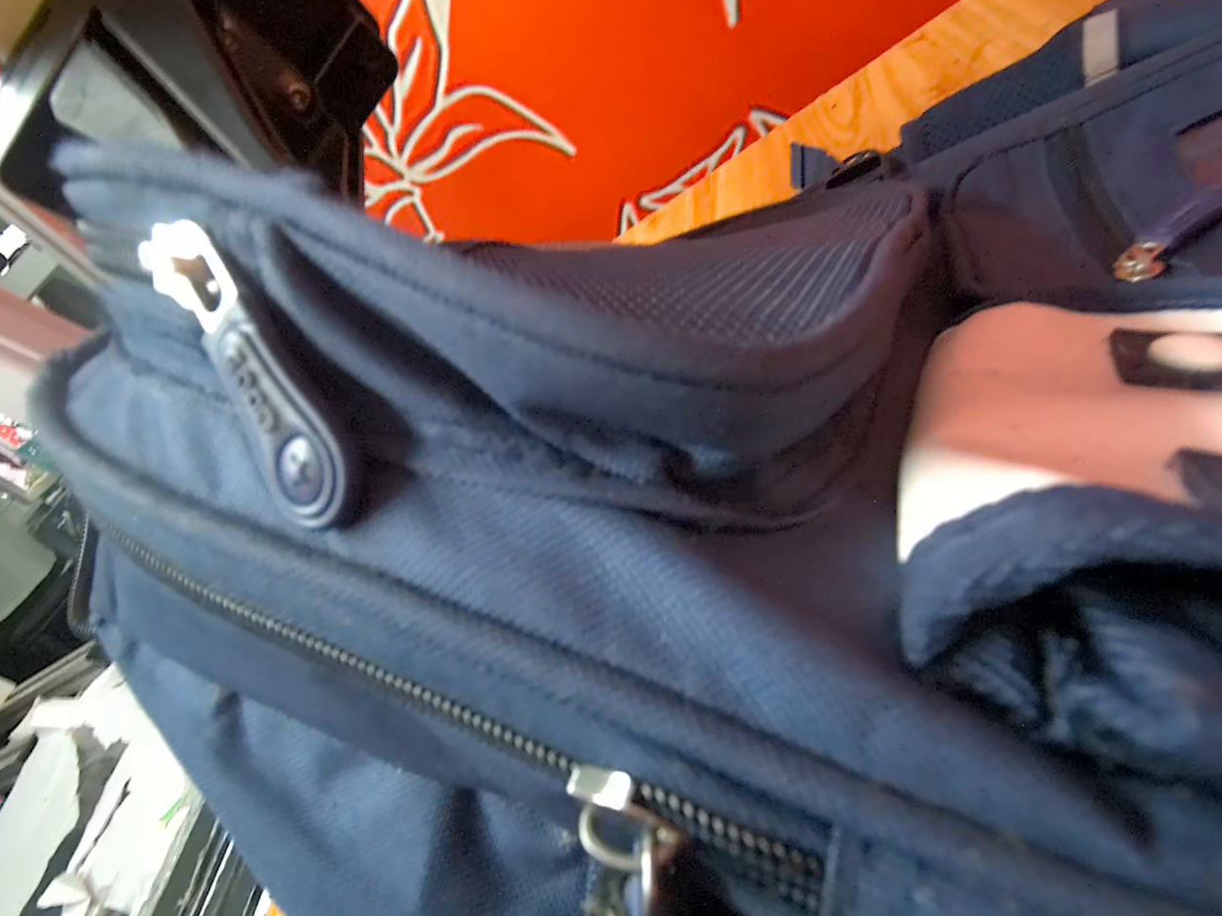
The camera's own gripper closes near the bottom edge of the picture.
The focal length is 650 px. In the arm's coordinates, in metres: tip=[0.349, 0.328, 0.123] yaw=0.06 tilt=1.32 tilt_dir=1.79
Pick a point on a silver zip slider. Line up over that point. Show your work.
Silver zip slider: pixel (600, 792)
Spot straight below the gripper: (645, 888)
Gap right in the picture ≈ 0.009 m, after correcting for the viewing angle (in raw pixels, the point is left of the landing spot)
Gap up in the picture ≈ 0.001 m
Picture right, in the arm's axes = (cos(yaw), sin(yaw)) = (cos(0.06), sin(0.06)) = (0.998, 0.060)
Picture up, in the arm's axes = (-sin(yaw), cos(yaw)) = (-0.060, 0.998)
Move = gap right * picture right + gap up * picture up = 0.009 * (0.998, 0.060) + 0.001 * (-0.060, 0.998) = (0.009, 0.002) m
Target = tip + move = (0.349, 0.328) + (0.009, 0.002) = (0.358, 0.330) m
Length of the move = sqrt(0.009^2 + 0.002^2) = 0.009 m
Already lined up (within 0.02 m)? 0.009 < 0.02, so yes
